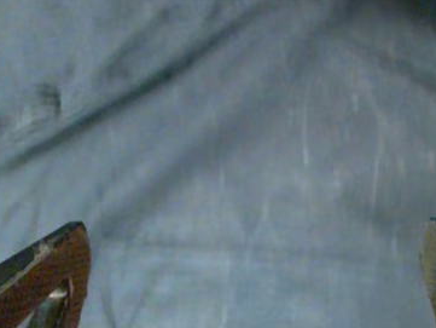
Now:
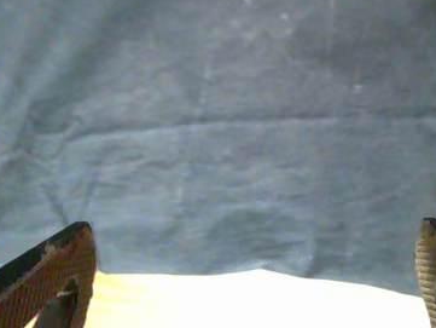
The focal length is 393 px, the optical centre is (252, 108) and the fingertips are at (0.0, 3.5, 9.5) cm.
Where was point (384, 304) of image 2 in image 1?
out of view
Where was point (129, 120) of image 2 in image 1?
[190, 240]
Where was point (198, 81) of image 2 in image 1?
[256, 216]
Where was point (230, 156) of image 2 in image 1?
[274, 283]
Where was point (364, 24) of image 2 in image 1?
[401, 192]
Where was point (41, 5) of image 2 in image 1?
[137, 136]
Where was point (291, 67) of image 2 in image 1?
[338, 215]
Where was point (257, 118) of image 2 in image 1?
[304, 253]
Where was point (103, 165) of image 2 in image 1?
[158, 274]
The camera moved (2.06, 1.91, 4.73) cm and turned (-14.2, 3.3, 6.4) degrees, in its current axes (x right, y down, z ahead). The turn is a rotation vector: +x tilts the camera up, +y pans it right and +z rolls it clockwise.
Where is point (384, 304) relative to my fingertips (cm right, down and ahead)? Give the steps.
Same point in image 1: out of view, so can't triangulate
Estimated depth ~ 21.0 cm
Right of the camera = (x - centre x) * depth / focal length = (384 - 252) * 21.0 / 393 = 7.1 cm
Down from the camera = (y - centre y) * depth / focal length = (304 - 108) * 21.0 / 393 = 10.5 cm
Offset = (right, down, depth) - fingertips = (7.1, 10.5, 21.0) - (0.0, 3.5, 9.5) = (7.1, 7.0, 11.5) cm
Would closing now pinch that exact spot? no
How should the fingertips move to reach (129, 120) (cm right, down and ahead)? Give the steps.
Same point in image 1: (190, 240)
Lens distortion: small
With the camera's turn undone = (190, 240) rotated by (14.2, -3.3, -6.4) degrees = (180, 146)
Parallax in x = 180 - 129 = 51 px
Pixels from centre = 180 - 252 = -72 px
Depth = (focal length * move right - pixels from centre * move ahead) / parallax = (393 * 2.06 - (-72) * 4.73) / 51 = (809.58 - (-340.56)) / 51 = 1150.14 / 51 = 22.6 cm
Right of the camera = (x - centre x) * depth / focal length = (129 - 252) * 22.6 / 393 = -7.1 cm
Down from the camera = (y - centre y) * depth / focal length = (120 - 108) * 22.6 / 393 = 0.7 cm
Offset = (right, down, depth) - fingertips = (-7.1, 0.7, 22.6) - (0.0, 3.5, 9.5) = (-7.1, -2.8, 13.1) cm
Would closing now pinch that exact spot? no
